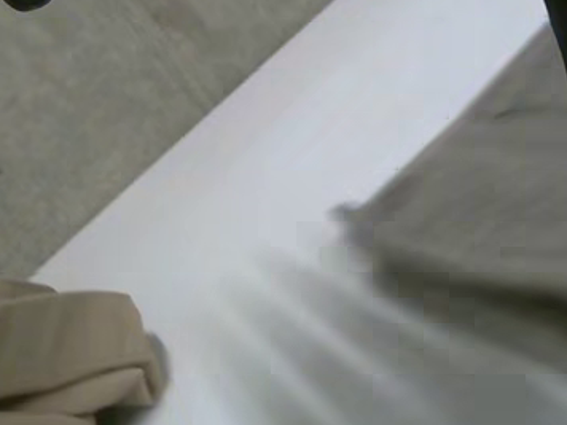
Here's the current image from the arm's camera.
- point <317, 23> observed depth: 69.0 cm
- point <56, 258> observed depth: 63.2 cm
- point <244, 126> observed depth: 57.0 cm
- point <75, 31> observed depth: 60.9 cm
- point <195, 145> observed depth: 62.3 cm
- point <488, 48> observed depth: 39.0 cm
